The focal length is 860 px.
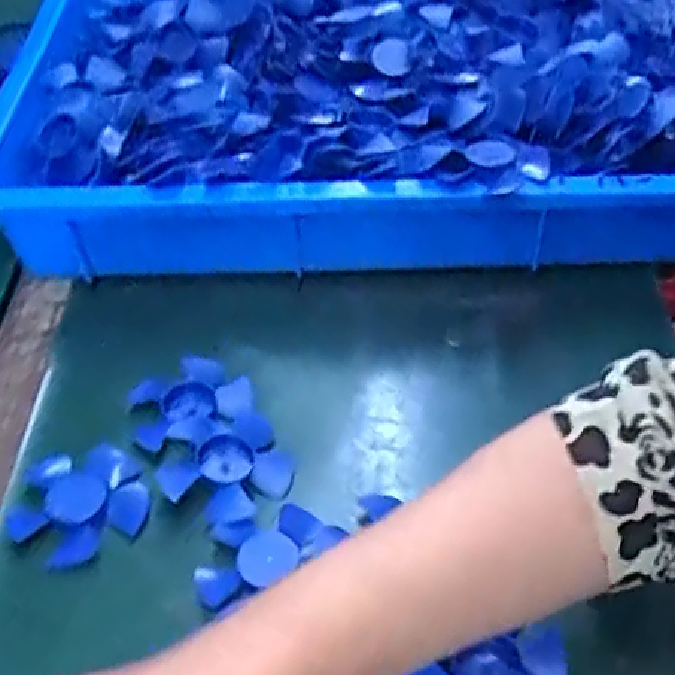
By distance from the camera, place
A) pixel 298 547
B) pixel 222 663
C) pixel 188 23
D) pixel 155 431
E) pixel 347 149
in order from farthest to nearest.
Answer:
pixel 188 23 > pixel 347 149 > pixel 155 431 > pixel 298 547 > pixel 222 663

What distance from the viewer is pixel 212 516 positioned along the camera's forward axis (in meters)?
0.466

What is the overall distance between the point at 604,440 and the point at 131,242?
357 millimetres

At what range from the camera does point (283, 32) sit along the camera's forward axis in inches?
24.58

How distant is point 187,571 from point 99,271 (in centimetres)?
22.9

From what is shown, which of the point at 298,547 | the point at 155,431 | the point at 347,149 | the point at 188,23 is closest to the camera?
the point at 298,547

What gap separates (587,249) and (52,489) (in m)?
0.361

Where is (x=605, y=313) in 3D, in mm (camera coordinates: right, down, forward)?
(186, -17, 587)

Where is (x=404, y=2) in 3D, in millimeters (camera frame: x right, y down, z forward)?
(50, -245, 648)

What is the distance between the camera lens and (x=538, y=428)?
331 millimetres

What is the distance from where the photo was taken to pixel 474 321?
1.893ft

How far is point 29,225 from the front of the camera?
1.833 feet

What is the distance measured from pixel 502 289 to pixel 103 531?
0.971 ft

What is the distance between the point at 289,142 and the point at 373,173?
0.055 meters

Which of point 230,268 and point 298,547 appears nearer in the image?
point 298,547

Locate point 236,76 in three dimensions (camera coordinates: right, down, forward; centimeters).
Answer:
(-6.8, -17.8, 61.6)

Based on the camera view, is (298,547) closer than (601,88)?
Yes

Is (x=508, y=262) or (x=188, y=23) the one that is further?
(x=188, y=23)

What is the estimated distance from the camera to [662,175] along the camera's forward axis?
529 millimetres

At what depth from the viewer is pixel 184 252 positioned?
58.0 cm

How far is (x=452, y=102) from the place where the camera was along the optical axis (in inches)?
23.17

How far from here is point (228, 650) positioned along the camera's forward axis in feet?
0.883

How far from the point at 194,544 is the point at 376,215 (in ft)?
0.739
